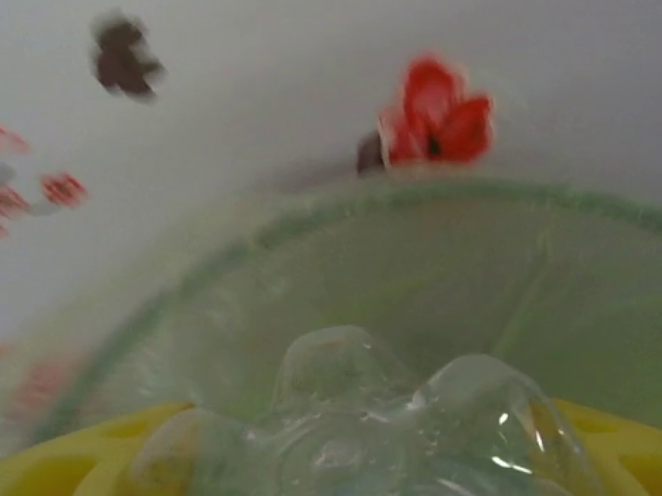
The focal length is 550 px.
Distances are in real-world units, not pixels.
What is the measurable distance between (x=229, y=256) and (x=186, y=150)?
11.4 centimetres

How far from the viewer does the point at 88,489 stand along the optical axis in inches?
2.68

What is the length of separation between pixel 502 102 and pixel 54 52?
0.781 ft

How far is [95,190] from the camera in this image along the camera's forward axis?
0.310 metres

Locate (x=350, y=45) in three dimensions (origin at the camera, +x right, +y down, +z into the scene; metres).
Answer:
(0.010, -0.104, 0.276)

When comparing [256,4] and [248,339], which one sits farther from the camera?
[256,4]

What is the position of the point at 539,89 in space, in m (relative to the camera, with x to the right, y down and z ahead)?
(0.122, -0.093, 0.313)

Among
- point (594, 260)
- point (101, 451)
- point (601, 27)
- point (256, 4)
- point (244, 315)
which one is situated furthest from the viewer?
point (601, 27)

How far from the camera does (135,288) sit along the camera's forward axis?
14.36 inches

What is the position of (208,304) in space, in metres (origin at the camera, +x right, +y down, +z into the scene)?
(-0.046, 0.021, 0.211)

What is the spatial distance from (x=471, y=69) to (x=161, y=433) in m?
0.268

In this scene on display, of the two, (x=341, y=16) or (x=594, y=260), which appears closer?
(x=594, y=260)

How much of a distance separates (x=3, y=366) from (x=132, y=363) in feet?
0.843

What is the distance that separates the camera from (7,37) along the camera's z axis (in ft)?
0.818

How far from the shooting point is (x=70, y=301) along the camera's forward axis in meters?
0.363

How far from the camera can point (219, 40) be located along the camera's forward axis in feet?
0.867

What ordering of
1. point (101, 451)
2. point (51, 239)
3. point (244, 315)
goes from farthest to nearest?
1. point (51, 239)
2. point (244, 315)
3. point (101, 451)

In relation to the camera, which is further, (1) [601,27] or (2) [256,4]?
(1) [601,27]

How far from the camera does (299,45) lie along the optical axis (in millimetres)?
272

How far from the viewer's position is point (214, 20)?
257 millimetres

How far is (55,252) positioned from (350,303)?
19.7 cm

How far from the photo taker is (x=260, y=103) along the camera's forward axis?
29.1 centimetres

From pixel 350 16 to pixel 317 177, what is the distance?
0.321 feet
